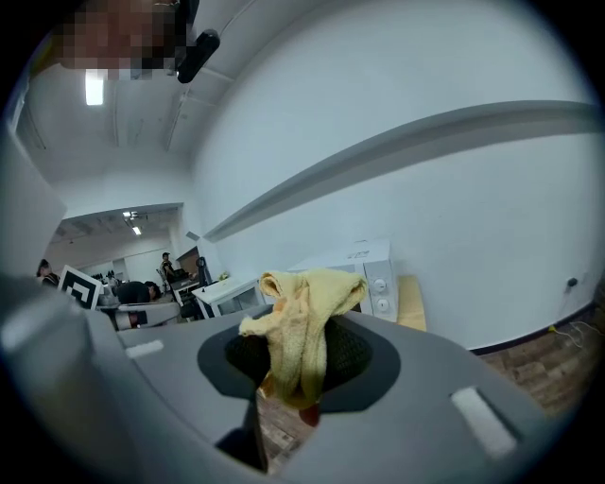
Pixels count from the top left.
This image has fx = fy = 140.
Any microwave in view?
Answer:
yes
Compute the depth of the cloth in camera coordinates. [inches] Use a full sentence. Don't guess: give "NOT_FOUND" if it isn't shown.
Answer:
The cloth has a depth from the camera of 3.1 in.
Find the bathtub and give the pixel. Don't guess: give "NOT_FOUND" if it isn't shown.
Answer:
NOT_FOUND
